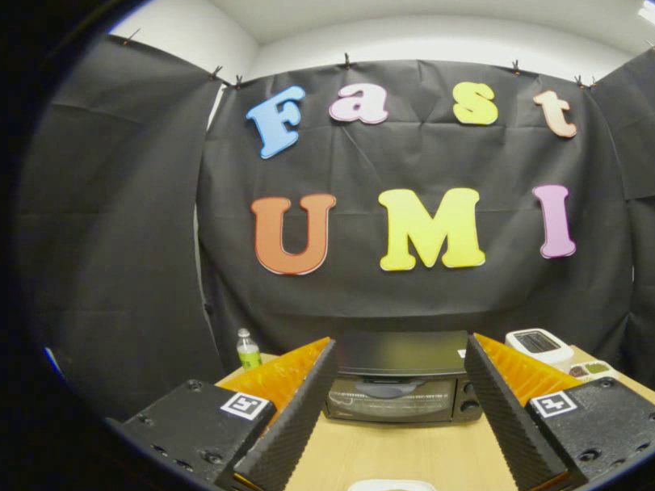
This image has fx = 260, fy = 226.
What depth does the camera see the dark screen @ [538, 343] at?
436 mm.
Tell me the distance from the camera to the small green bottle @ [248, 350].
634 mm.
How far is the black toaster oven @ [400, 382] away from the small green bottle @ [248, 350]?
413 mm.
